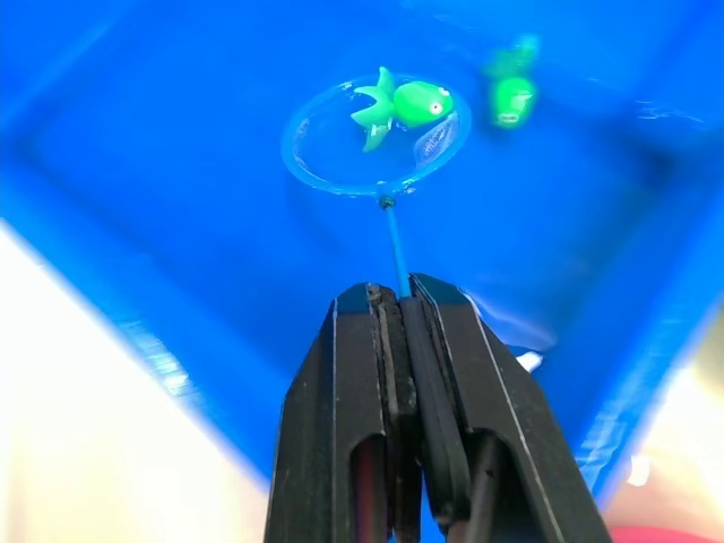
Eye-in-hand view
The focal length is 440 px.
Estimate depth: the surface at (396, 78).
183 millimeters
Would you say the surface at (411, 481) or the surface at (388, 113) is farther from the camera?
The surface at (388, 113)
What's the range from the camera to the surface at (367, 322)?
72 millimeters
Measure how far the surface at (411, 481) and the surface at (367, 322) are from each other.
24 millimeters
am i right that the surface at (442, 121) is further from camera than the surface at (520, 395)
Yes
How far is the surface at (414, 389) from me, looking through this camera?
63 millimeters
